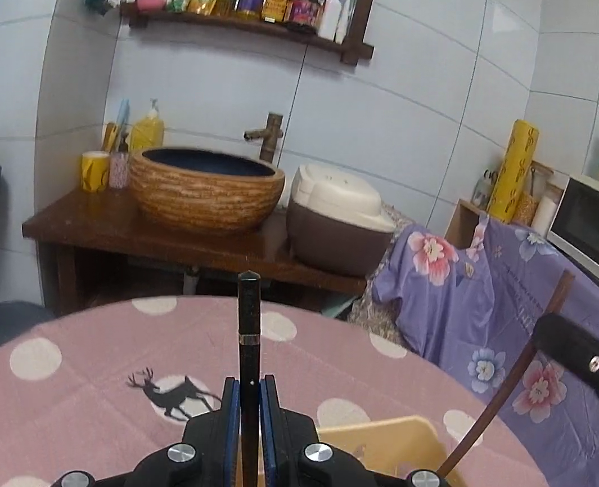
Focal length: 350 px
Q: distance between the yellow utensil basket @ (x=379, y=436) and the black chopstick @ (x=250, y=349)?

5 inches

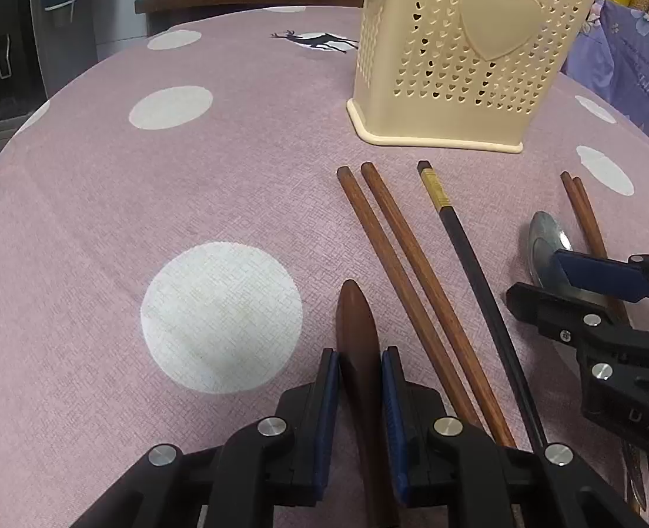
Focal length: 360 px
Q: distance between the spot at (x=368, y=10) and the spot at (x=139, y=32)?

33 inches

